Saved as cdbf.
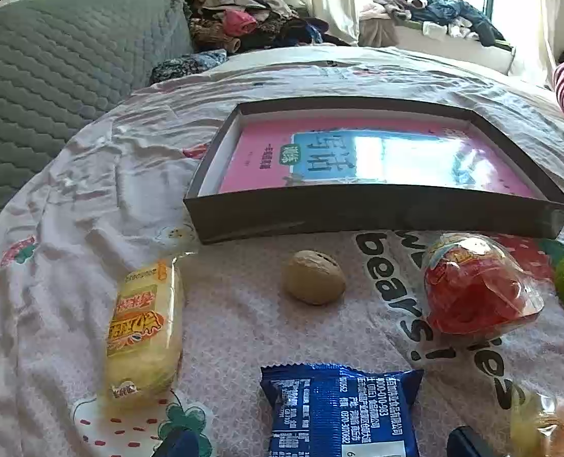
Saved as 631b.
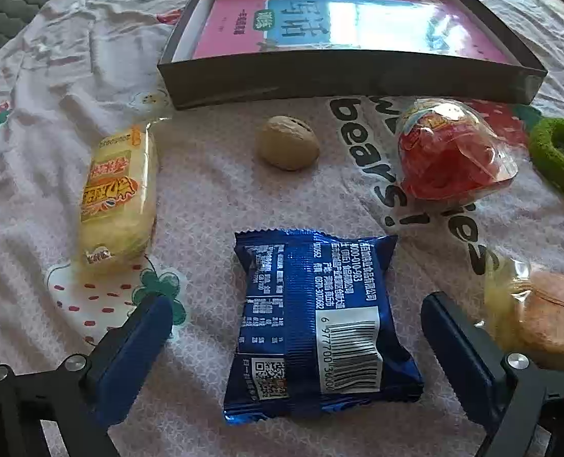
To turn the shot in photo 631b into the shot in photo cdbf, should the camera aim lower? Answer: No.
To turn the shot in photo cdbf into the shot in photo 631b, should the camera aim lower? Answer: Yes.
